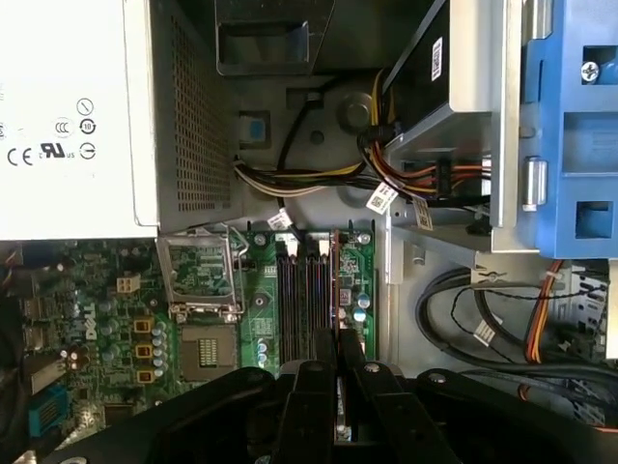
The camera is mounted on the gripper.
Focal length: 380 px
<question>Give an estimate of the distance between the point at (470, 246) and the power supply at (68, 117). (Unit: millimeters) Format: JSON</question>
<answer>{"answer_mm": 142}</answer>
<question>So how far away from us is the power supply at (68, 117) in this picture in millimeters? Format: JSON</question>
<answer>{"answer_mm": 118}</answer>
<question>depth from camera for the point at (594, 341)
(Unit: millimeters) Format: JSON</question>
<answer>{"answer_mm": 260}</answer>
